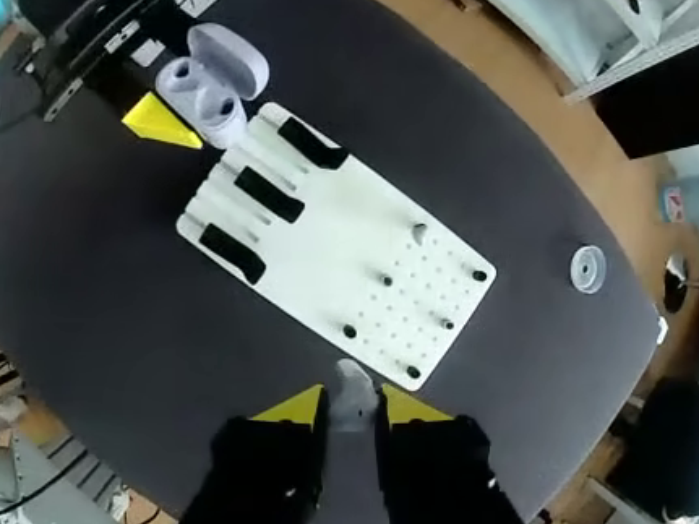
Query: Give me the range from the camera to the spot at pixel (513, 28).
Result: about 1133 mm
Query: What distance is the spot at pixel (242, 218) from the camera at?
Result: about 311 mm
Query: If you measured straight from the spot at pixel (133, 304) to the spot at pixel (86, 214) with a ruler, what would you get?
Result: about 114 mm
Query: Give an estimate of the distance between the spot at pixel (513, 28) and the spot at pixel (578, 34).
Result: about 311 mm
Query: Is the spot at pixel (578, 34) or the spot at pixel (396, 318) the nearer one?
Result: the spot at pixel (396, 318)
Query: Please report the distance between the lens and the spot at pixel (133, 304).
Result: about 304 mm
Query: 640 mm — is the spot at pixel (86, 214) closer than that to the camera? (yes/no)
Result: yes
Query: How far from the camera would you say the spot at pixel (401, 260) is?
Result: about 334 mm
